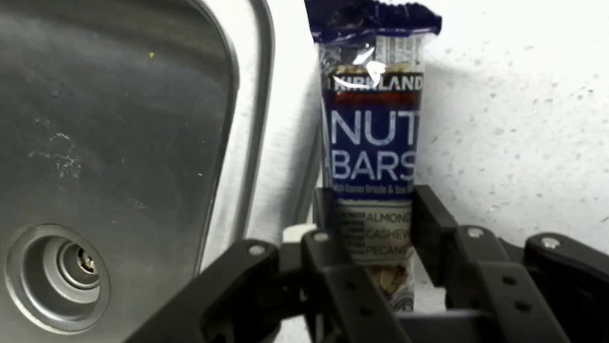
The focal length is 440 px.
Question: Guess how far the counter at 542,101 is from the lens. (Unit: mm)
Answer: 194

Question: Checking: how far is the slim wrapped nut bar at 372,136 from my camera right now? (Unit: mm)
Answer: 153

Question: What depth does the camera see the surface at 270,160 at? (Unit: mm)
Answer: 218

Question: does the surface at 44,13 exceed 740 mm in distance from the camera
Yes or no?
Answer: No.

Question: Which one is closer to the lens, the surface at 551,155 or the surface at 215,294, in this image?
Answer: surface at 215,294

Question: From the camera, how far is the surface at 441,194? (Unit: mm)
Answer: 212

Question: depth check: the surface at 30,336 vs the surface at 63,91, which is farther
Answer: surface at 30,336

